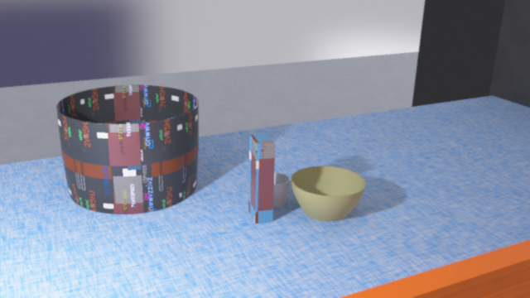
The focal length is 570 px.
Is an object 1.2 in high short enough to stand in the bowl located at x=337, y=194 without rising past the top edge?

yes

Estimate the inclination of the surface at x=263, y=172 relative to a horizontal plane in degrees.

90

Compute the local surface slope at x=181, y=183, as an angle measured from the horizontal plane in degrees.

86

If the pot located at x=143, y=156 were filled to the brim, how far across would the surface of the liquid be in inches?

9.0

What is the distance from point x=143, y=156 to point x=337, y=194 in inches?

12.9

